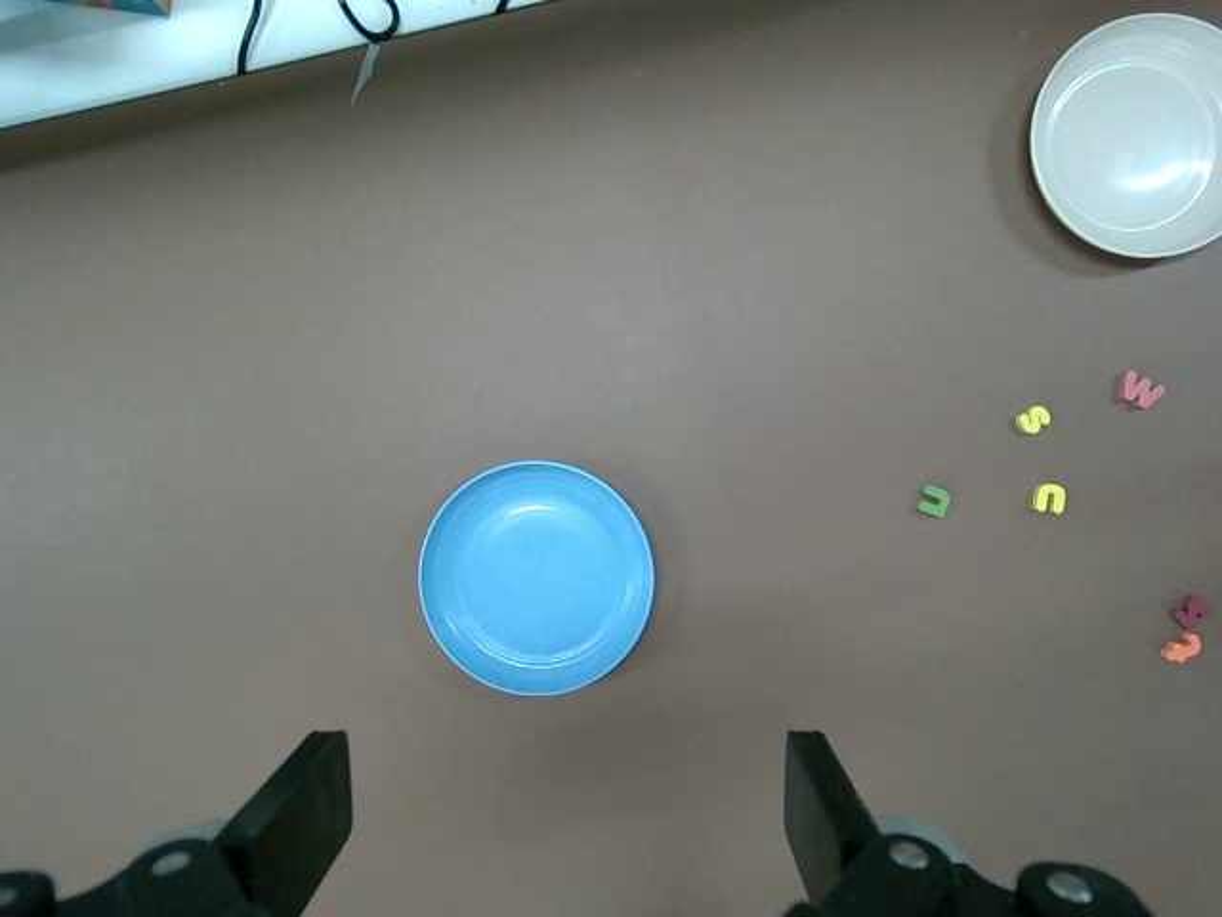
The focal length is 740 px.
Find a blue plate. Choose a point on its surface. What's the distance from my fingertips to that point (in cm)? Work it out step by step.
Where the fingertips would meet: pixel (570, 746), depth ≈ 16.4 cm
Blue plate: pixel (537, 562), depth ≈ 63.4 cm
Ahead = object depth − fingertip depth = 63.4 − 16.4 = 47.0 cm
Right of the fingertips ≈ -5.8 cm
Down from the fingertips ≈ 2.0 cm
Distance = √(ahead² + right² + down²) = √(47.0² + (-5.8)² + 2.0²) = 47.4 cm
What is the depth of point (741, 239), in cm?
63.1
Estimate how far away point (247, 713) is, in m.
0.65
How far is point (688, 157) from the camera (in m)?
0.63
